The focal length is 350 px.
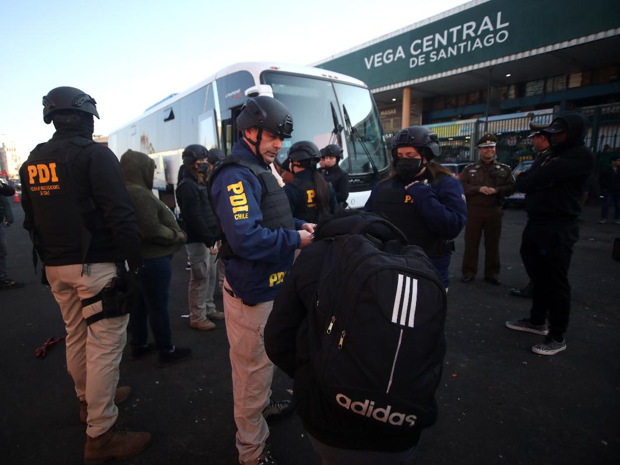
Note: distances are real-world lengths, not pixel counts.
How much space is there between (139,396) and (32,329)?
2.30m

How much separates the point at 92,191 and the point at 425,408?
216 cm

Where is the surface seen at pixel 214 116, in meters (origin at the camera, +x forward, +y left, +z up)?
(6.96, 1.88, 2.28)

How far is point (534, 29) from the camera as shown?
1460cm

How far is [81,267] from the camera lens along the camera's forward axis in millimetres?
2196

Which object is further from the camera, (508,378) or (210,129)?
(210,129)

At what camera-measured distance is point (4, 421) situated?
2.69m

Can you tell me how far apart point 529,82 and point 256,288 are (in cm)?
2399

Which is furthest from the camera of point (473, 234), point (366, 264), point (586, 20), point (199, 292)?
point (586, 20)

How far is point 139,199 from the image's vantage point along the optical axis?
120 inches

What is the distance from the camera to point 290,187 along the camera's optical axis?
11.9 ft

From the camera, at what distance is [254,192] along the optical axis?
1957mm

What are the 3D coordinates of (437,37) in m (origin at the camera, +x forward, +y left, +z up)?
(17.48, -6.33, 9.65)

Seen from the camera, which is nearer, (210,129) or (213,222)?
(213,222)

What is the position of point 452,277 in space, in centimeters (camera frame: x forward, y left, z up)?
(569, -230, -72)

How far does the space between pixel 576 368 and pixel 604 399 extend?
43cm

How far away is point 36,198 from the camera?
2.18 meters

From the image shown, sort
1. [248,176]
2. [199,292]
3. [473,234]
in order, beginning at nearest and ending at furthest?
[248,176]
[199,292]
[473,234]

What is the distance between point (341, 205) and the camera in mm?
5446

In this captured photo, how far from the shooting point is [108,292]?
7.29 feet

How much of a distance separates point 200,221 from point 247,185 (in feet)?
7.24

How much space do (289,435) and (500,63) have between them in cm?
1843
